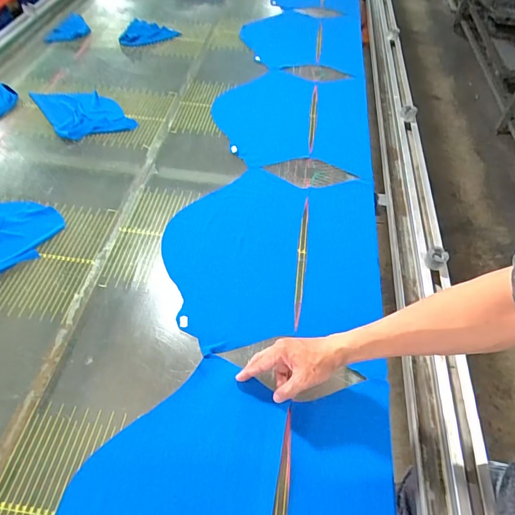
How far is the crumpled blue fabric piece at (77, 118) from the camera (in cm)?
110.6
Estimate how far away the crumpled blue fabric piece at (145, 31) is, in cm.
141.6
